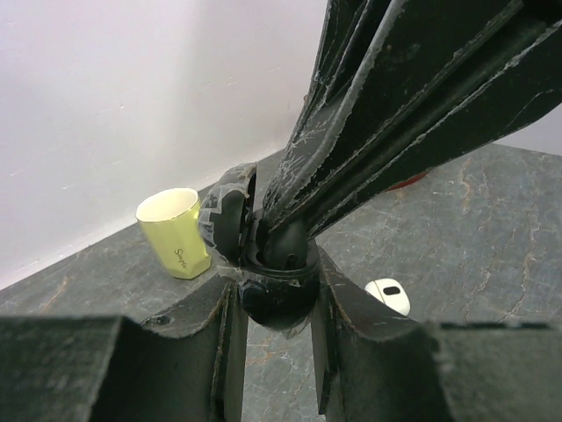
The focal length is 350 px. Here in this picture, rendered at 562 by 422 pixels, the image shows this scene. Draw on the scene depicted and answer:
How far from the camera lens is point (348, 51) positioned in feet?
0.295

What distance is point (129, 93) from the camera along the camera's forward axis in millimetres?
602

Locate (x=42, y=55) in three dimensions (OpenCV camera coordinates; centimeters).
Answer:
(-36.3, -23.3, 50.7)

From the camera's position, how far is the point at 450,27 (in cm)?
6.8

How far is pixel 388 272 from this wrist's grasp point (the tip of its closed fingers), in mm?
331

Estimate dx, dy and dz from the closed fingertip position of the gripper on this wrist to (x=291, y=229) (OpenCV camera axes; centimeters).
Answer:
(0.3, -1.4, -4.9)

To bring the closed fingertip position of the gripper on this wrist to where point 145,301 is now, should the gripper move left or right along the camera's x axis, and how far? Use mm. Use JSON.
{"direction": "left", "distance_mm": 190}

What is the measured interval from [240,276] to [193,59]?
0.656 meters

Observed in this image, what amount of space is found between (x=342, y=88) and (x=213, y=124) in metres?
0.672

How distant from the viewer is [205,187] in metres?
0.728

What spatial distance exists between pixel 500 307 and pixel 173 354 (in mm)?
433

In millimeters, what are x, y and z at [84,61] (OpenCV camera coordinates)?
(-321, -240, 543)

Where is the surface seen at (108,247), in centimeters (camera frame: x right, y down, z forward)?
(-30.8, 6.1, 59.2)

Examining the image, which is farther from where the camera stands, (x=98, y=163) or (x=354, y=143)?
(x=98, y=163)

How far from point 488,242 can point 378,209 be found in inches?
6.54

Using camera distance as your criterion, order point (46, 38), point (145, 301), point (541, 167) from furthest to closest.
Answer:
point (541, 167) > point (46, 38) > point (145, 301)

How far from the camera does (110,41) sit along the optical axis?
0.556 metres

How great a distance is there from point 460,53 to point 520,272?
1.415 feet

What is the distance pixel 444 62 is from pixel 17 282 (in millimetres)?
684

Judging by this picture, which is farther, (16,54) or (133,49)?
(133,49)

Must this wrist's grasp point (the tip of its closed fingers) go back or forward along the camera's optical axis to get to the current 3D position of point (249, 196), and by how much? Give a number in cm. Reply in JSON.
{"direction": "back", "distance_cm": 4.2}

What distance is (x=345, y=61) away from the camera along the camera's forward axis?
0.298 feet

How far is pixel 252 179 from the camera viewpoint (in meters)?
0.109

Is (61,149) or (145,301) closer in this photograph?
(145,301)

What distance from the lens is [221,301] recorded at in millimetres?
89

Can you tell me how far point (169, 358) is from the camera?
3.2 cm

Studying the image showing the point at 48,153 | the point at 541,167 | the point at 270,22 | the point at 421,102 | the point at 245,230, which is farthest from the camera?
the point at 270,22
